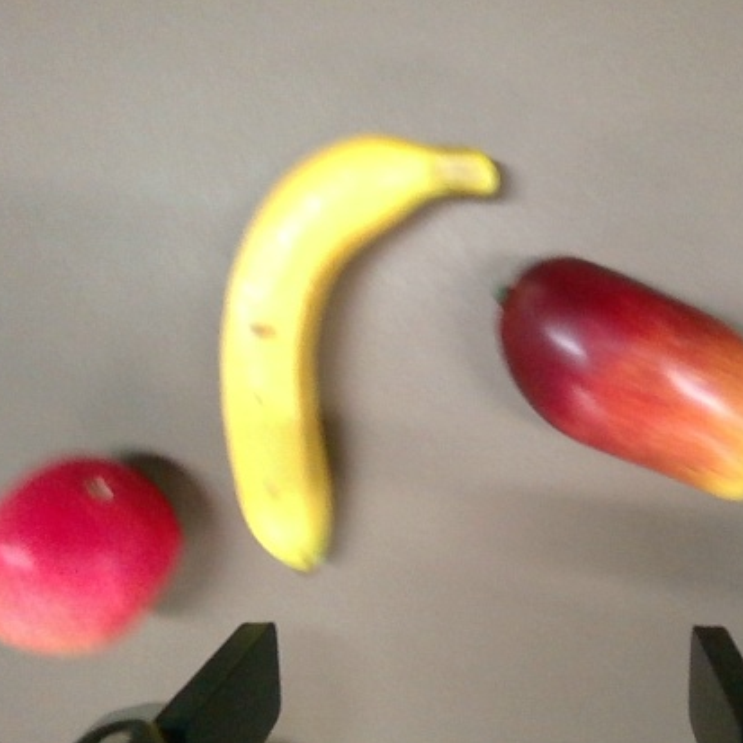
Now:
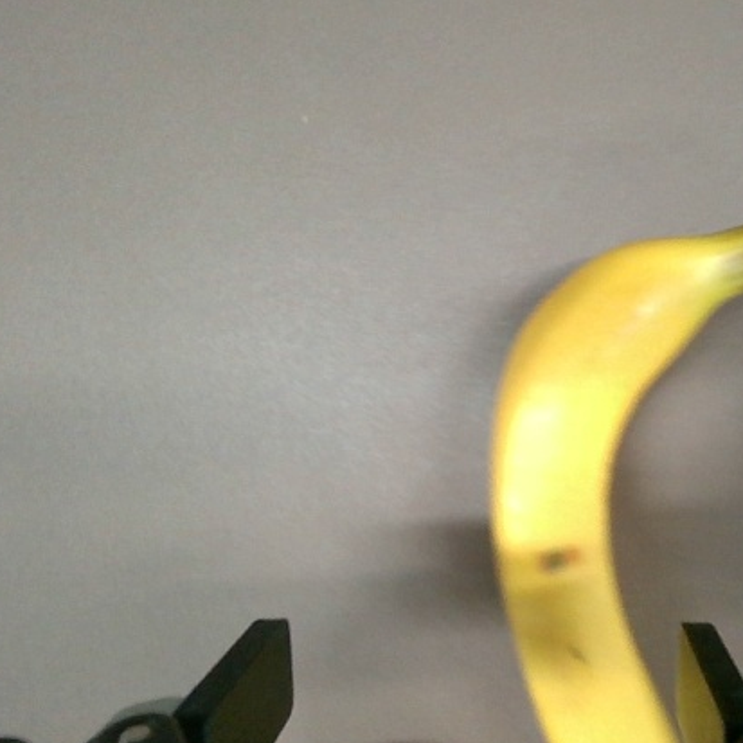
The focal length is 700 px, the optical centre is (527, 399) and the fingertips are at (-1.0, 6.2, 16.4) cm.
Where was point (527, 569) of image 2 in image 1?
[240, 334]
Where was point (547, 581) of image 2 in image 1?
[251, 345]
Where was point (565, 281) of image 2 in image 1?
[323, 147]
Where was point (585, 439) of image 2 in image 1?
[302, 259]
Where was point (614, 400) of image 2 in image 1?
[331, 239]
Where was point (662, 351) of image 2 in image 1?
[374, 216]
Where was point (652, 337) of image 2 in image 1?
[367, 203]
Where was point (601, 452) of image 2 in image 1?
[313, 271]
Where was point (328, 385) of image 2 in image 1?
[165, 184]
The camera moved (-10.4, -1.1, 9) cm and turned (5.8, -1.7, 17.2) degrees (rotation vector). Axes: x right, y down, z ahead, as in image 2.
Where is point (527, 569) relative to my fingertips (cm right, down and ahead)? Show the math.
Same point in image 1: (240, 334)
Lens distortion: small
With the camera's turn undone = (240, 334) rotated by (-5.8, 1.7, -17.2) degrees = (267, 488)
Shift in x = 267 − 527 = -260 px
Pixels from centre = 267 − 527 = -260 px
Depth = (focal length × move right − pixels from centre × move ahead) ÷ shift = (700 × (-10.4) − (-260) × 9) ÷ (-260) = (-7280 − (-2340)) ÷ (-260) = -4940 ÷ (-260) = 19.0 cm
Right of the camera = (x − centre x) × depth ÷ focal length = (527 − 527) × 19.0 ÷ 700 = 0.0 cm
Down from the camera = (y − centre y) × depth ÷ focal length = (569 − 399) × 19.0 ÷ 700 = 4.6 cm
From the fingertips = (right, down, depth) − fingertips = (0.0, 4.6, 19.0) − (-1.0, 6.2, 16.4) = (1.0, -1.6, 2.6) cm
Would closing now pinch that exact spot? no
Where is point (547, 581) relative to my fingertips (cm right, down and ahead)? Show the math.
Same point in image 1: (251, 345)
Lens distortion: small
With the camera's turn undone = (251, 345) rotated by (-5.8, 1.7, -17.2) degrees = (281, 495)
Shift in x = 281 − 547 = -266 px
Pixels from centre = 281 − 527 = -246 px
Depth = (focal length × move right − pixels from centre × move ahead) ÷ shift = (700 × (-10.4) − (-246) × 9) ÷ (-266) = (-7280 − (-2214)) ÷ (-266) = -5066 ÷ (-266) = 19.0 cm
Right of the camera = (x − centre x) × depth ÷ focal length = (547 − 527) × 19.0 ÷ 700 = 0.5 cm
Down from the camera = (y − centre y) × depth ÷ focal length = (581 − 399) × 19.0 ÷ 700 = 4.9 cm
From the fingertips = (right, down, depth) − fingertips = (0.5, 4.9, 19.0) − (-1.0, 6.2, 16.4) = (1.5, -1.3, 2.6) cm
Would closing now pinch that exact spot? no
